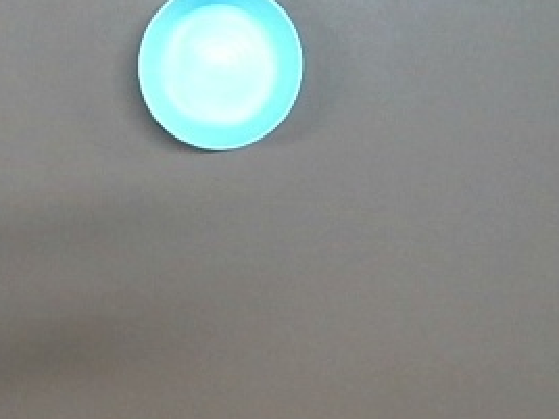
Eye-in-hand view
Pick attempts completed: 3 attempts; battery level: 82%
[request] What distance separates the spot at (130, 69) from the camera?
[reply] 62.4 cm
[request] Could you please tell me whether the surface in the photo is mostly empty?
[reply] Yes, the surface is mostly empty.
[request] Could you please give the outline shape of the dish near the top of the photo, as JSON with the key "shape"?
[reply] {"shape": "round"}
[request] Tell me the distance from the viewpoint to the blue bowl at (222, 67).
[reply] 62.5 cm
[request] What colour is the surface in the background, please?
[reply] The surface is grey.
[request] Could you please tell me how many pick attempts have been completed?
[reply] 3 attempts have been completed.
